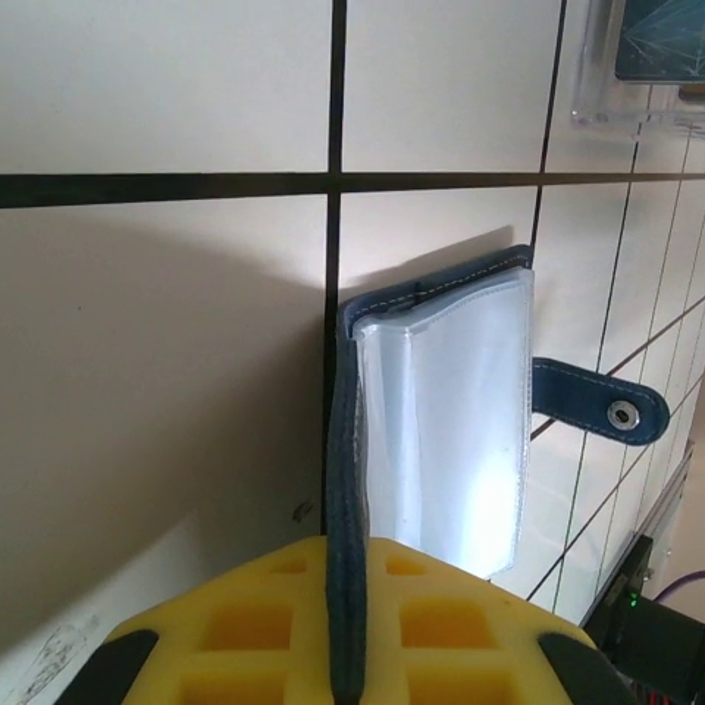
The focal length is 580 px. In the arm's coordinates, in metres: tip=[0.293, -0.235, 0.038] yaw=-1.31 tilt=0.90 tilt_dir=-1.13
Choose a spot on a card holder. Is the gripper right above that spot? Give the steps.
Card holder: pixel (453, 425)
Where the gripper would land: (230, 504)
Offset right in the picture ≈ 0.060 m
Offset up in the picture ≈ 0.000 m
Picture right, in the arm's axes = (cos(yaw), sin(yaw)) = (cos(-1.31), sin(-1.31)) = (0.258, -0.966)
Picture up, in the arm's axes = (-sin(yaw), cos(yaw)) = (0.966, 0.258)
Move = offset right × picture right + offset up × picture up = 0.060 × (0.258, -0.966) + 0.000 × (0.966, 0.258) = (0.015, -0.058) m
Target = tip + move = (0.293, -0.235) + (0.015, -0.058) = (0.308, -0.293) m
Length of the move = √(0.015² + (-0.058)²) = 0.060 m
Lined up (within 0.02 m)? 0.060 ≥ 0.02, so no
